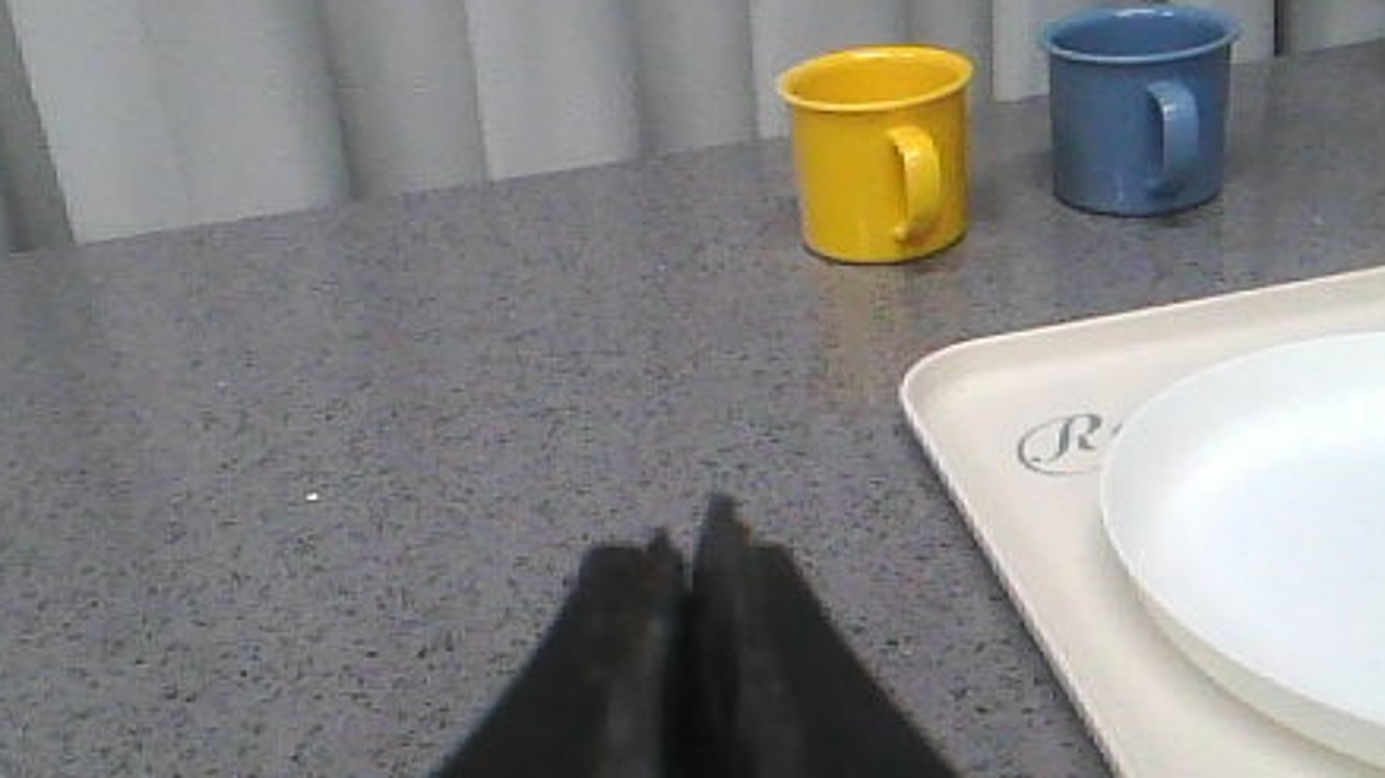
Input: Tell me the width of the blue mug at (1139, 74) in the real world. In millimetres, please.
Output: Approx. 68 mm
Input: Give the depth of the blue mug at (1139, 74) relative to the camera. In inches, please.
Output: Approx. 23.9 in
